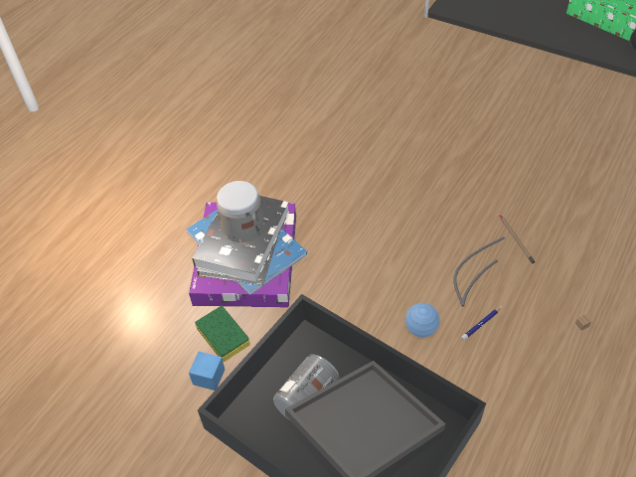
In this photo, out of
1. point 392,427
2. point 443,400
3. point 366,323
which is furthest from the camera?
point 366,323

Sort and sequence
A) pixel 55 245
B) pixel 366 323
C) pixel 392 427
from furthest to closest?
1. pixel 55 245
2. pixel 366 323
3. pixel 392 427

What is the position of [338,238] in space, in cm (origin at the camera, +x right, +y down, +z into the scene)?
(4.5, -0.1, 160.1)

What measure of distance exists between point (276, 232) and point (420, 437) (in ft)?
1.702

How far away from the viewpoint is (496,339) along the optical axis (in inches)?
56.12

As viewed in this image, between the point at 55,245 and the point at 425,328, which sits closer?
the point at 425,328

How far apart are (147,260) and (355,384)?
0.549 m

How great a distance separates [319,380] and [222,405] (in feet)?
0.609

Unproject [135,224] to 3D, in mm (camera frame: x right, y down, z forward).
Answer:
(-411, -32, 1648)

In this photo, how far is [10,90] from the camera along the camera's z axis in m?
1.966

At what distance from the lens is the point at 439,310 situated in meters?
1.472

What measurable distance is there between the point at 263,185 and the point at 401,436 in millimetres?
715

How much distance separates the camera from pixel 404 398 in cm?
130.0

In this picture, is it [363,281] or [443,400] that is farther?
[363,281]

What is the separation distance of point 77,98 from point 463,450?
4.364 feet

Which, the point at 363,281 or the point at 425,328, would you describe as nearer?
the point at 425,328

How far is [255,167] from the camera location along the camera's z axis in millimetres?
1749

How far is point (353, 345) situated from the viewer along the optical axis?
4.620 ft

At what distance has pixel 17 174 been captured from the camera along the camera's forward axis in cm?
176.3

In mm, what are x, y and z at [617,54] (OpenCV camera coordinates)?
(797, -490, 1945)

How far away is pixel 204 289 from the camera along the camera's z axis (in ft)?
4.826

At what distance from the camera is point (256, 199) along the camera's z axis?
141.2 cm

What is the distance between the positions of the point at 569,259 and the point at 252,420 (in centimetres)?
74.0
